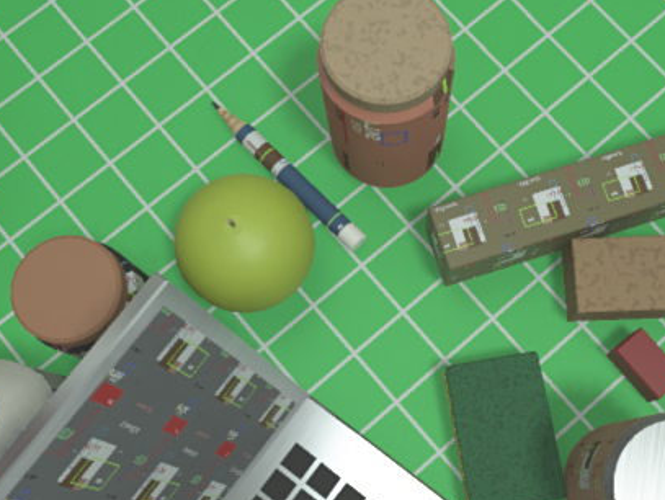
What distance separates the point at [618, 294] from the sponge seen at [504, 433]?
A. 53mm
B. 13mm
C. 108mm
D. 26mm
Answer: C.
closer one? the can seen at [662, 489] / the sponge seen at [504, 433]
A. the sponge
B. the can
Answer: B.
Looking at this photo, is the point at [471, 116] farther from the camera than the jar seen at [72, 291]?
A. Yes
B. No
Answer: A.
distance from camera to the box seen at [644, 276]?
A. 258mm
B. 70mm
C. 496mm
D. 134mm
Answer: C.
